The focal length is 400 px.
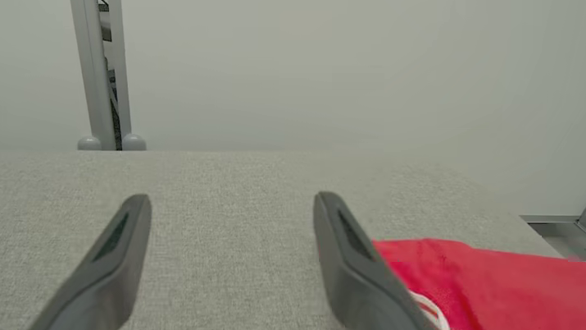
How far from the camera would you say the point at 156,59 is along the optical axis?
60.6cm

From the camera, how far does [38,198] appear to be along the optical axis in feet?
0.934

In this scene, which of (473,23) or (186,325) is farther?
(473,23)

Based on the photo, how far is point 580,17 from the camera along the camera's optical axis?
716 millimetres

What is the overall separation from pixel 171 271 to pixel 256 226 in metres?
0.076

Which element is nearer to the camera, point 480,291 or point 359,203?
point 480,291

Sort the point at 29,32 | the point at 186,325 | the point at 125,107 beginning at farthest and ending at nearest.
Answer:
the point at 125,107 > the point at 29,32 > the point at 186,325

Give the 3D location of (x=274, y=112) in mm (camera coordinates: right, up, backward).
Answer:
(-32, 90, -692)

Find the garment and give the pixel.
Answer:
(564, 327)

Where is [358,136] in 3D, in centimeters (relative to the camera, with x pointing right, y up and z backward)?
(11.3, 5.1, -74.8)

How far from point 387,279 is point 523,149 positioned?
2.831ft

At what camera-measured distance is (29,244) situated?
0.785 ft

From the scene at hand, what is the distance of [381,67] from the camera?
0.690 m

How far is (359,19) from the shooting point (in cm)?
64.2

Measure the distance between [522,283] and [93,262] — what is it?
260 mm

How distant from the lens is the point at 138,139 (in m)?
0.667

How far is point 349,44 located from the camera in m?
0.660

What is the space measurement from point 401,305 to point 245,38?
0.592 meters
